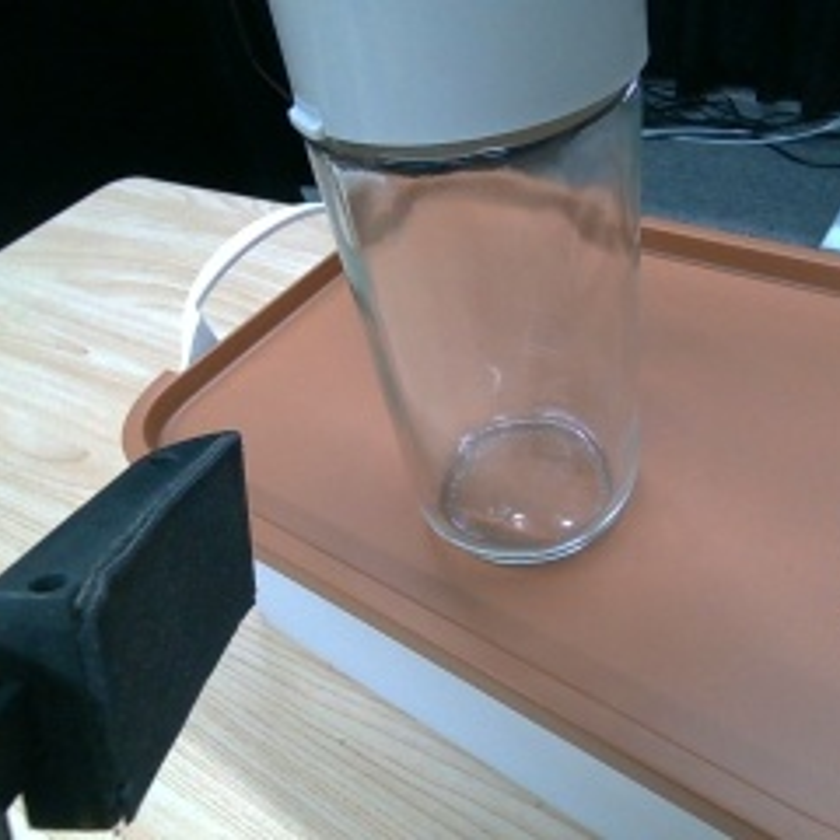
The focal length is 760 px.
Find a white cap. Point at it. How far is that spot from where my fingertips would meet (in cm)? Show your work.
Where the fingertips would meet: at (545, 463), depth ≈ 11.2 cm
White cap: at (460, 61), depth ≈ 10.7 cm
Forward = object depth - fingertip depth = 10.7 - 11.2 = -0.5 cm
Right of the fingertips ≈ -1.2 cm
Down from the fingertips ≈ -5.7 cm
Straight-line distance = sqrt(forward^2 + right^2 + down^2) = sqrt((-0.5)^2 + (-1.2)^2 + (-5.7)^2) = 5.8 cm
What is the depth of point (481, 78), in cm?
10.8
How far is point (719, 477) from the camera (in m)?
0.203
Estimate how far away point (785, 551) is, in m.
0.184
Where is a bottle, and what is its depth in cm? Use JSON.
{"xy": [498, 351], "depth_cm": 14.5}
